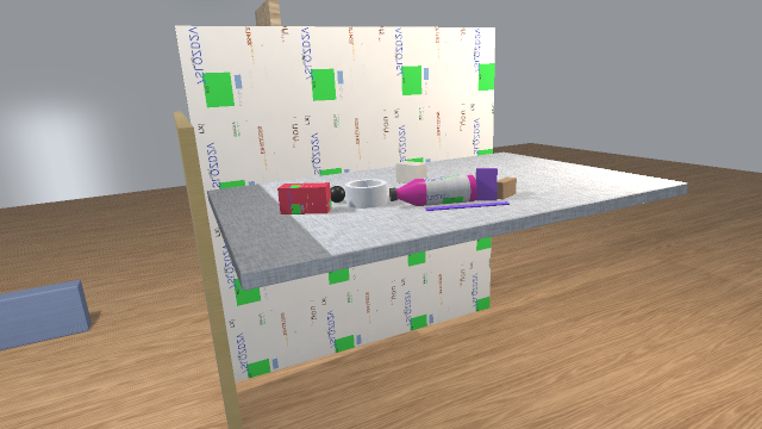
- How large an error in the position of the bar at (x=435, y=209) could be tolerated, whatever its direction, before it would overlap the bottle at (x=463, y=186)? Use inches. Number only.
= 0.4
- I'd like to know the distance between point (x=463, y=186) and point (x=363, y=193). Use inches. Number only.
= 9.0
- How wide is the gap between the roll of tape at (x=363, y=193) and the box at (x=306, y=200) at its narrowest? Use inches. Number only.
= 1.5
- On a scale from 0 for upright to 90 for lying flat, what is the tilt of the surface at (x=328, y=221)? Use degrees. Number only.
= 90
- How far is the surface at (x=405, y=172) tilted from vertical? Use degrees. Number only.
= 0
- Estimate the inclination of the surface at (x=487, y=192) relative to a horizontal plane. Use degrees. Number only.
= 90
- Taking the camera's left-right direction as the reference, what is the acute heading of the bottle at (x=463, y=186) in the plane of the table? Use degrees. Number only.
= 8
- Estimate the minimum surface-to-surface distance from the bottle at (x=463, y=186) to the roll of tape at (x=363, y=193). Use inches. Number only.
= 0.8
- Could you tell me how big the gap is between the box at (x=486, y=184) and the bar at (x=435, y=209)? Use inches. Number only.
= 0.9
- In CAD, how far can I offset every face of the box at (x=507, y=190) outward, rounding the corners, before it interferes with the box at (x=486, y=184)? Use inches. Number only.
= 0.4
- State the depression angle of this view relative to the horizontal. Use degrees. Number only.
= 16
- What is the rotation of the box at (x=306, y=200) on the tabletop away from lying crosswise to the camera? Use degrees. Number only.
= 6
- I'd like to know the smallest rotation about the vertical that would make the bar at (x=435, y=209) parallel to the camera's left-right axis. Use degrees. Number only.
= 6
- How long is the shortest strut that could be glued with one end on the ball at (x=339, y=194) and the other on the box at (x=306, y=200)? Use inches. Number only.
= 1.3
